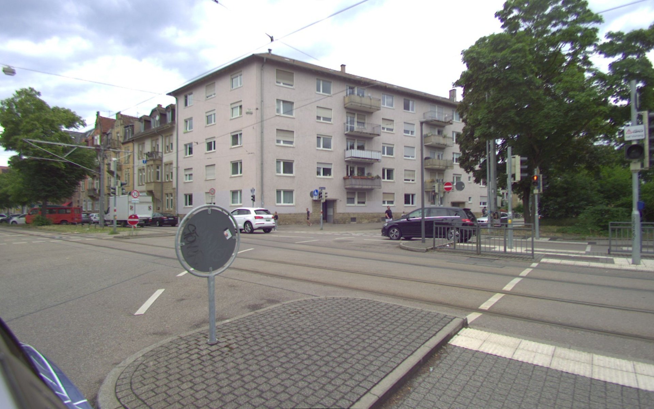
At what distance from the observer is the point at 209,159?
121 feet

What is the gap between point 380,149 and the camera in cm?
3999

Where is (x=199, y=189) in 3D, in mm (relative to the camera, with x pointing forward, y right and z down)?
(38012, -13742, -1476)

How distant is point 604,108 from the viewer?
538 inches

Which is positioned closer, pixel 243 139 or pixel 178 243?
pixel 178 243

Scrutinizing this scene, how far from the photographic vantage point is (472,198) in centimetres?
4855

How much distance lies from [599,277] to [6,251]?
65.2 feet

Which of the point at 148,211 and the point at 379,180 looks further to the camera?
the point at 379,180

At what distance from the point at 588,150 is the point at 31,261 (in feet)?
97.2

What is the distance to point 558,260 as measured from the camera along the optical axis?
9.06 meters

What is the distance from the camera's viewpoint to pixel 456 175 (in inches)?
1856

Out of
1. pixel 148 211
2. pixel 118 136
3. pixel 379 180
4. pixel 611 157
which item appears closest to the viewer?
pixel 611 157

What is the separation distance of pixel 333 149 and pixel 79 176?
25.7m

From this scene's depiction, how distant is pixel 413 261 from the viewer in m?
9.42

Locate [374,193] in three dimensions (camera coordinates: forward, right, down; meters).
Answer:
(39.36, 6.03, -1.11)

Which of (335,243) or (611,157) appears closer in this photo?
(335,243)

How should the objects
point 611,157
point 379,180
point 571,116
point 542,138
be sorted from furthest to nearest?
point 379,180 > point 611,157 > point 542,138 > point 571,116

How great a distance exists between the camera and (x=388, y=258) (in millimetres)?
10357

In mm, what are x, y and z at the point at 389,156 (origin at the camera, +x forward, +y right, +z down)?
(40821, 8100, -5421)

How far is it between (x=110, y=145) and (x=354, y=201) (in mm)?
39961

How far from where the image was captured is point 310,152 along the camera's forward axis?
35080 mm

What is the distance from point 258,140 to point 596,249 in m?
26.6

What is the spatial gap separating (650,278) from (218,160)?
112 feet
